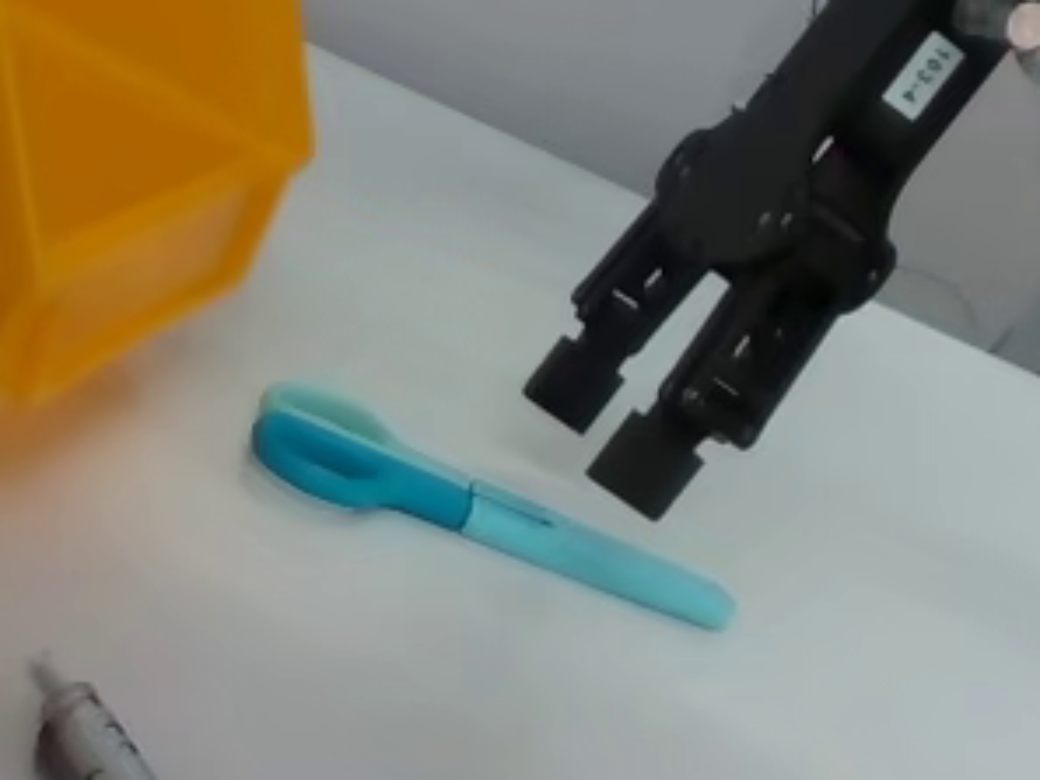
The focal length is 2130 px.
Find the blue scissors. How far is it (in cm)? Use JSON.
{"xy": [320, 442], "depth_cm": 48.9}
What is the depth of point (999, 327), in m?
2.23
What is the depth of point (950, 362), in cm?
74.6
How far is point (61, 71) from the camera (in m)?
0.51
